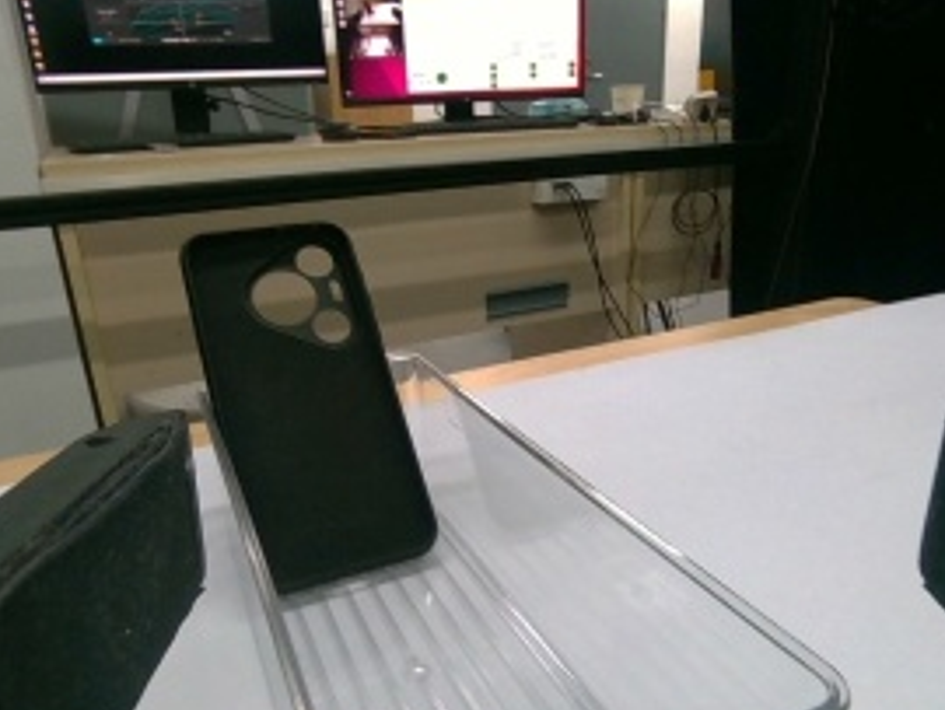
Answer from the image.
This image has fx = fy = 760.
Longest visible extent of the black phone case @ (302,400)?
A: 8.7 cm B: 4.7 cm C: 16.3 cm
C
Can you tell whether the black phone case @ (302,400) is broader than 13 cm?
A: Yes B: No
B
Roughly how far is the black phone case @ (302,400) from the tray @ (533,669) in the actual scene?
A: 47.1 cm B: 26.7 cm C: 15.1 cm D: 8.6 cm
C
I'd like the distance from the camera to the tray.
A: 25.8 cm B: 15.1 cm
A
